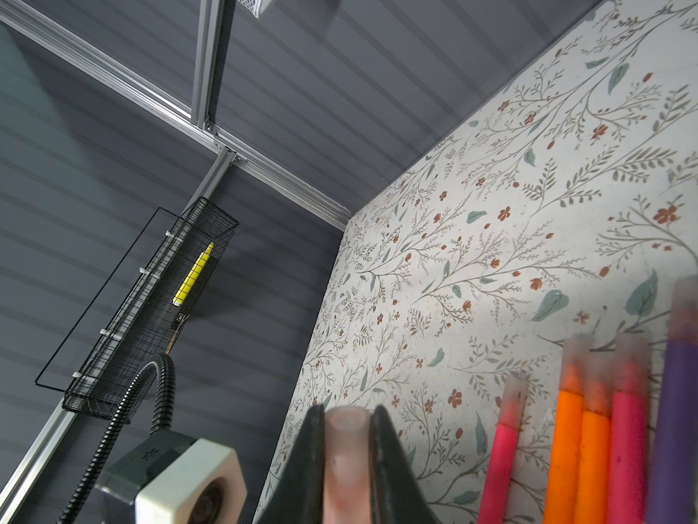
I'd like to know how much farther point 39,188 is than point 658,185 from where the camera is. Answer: That's about 360 millimeters.
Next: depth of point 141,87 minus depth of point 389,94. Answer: It's 139 millimeters deeper.
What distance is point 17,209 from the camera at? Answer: The depth is 554 millimeters.
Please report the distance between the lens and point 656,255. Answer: About 202 millimeters.
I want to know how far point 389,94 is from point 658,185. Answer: I get 454 millimeters.
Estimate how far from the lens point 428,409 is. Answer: 316 millimeters.
